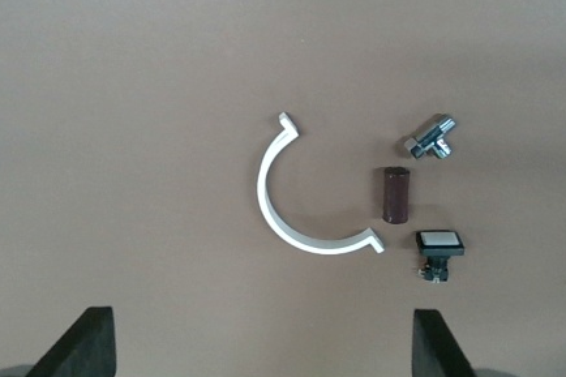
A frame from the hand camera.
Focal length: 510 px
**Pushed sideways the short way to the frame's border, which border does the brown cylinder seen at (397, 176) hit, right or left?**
right

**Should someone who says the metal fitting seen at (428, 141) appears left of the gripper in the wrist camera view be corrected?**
yes

